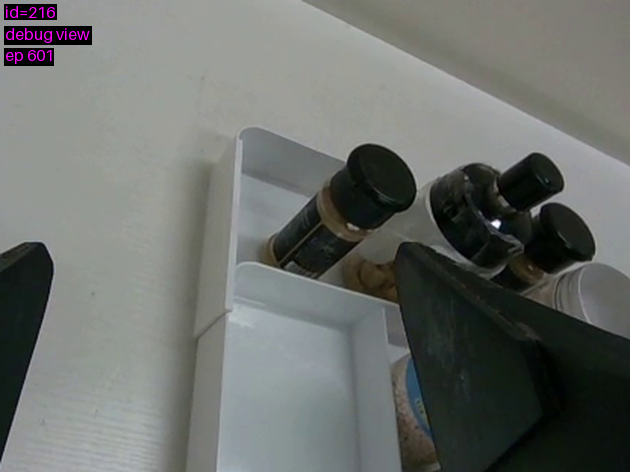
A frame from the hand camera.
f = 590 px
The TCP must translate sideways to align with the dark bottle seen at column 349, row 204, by 61 millimetres to the right.
